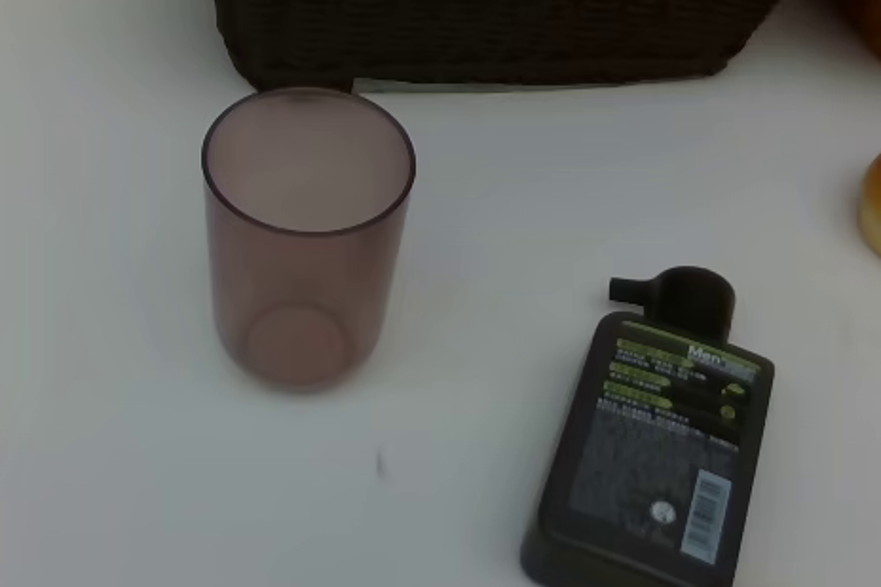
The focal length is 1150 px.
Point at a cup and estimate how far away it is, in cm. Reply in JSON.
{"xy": [306, 236], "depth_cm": 35.3}
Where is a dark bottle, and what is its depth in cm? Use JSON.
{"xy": [657, 454], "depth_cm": 38.9}
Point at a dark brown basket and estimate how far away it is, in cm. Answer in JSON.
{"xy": [481, 8], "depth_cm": 48.6}
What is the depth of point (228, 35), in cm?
50.5
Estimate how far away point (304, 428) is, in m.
0.429
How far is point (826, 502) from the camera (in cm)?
42.4
